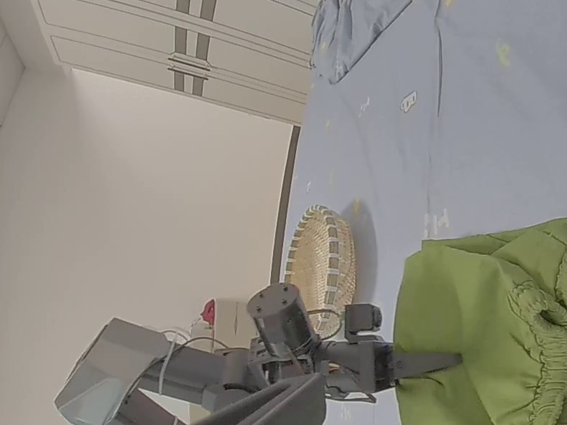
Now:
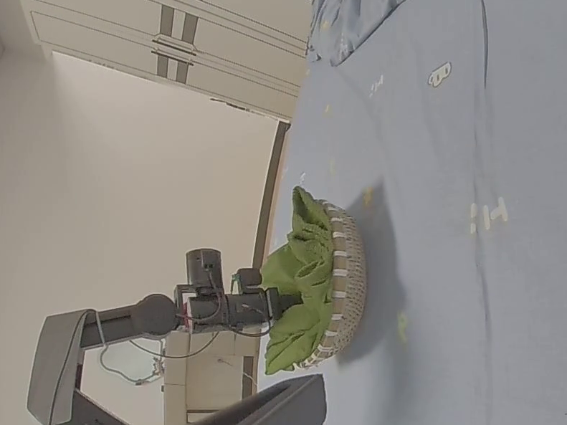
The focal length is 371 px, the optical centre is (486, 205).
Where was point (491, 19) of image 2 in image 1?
[445, 55]
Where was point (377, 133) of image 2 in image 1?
[364, 150]
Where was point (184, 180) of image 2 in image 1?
[205, 186]
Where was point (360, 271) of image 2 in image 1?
[351, 270]
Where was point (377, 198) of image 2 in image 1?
[363, 208]
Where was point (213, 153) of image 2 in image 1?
[232, 159]
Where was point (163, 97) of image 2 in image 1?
[182, 109]
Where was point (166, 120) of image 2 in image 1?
[186, 129]
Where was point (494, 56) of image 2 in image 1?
[445, 89]
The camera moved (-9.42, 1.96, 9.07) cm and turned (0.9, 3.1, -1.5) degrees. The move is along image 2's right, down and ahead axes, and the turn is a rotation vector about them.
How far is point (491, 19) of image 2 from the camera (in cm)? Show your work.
In image 1: (445, 55)
Lens distortion: too large to triangulate
Depth by eye ≈ 46.3 cm
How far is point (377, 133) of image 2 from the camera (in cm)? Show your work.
In image 1: (364, 150)
Lens distortion: small
Corrected for the turn = (364, 150) rotated by (-0.9, -3.1, 1.5) degrees = (343, 151)
Disparity in x = 343 − 377 = -34 px
Pixels from centre = 343 − 486 = -143 px
Depth = (focal length × move right − pixels from centre × move ahead) / disparity = (371 × (-9.42) − (-143) × 9.07) / (-34) = (-3494.82 − (-1297.01)) / (-34) = -2197.81 / (-34) = 64.6 cm
